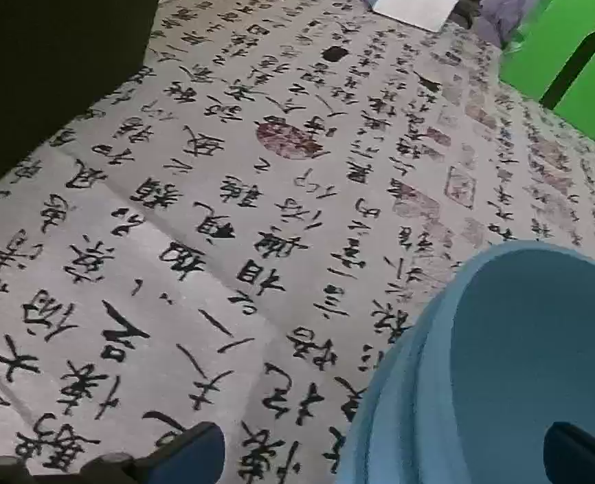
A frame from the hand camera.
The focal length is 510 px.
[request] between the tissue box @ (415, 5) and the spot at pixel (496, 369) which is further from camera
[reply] tissue box @ (415, 5)
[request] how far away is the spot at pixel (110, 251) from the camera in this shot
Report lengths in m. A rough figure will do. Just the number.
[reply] 0.23
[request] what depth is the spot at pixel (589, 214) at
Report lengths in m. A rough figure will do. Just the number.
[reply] 0.43
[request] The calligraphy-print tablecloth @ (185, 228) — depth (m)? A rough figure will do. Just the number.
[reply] 0.26
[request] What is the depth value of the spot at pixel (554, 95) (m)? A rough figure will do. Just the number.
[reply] 0.58
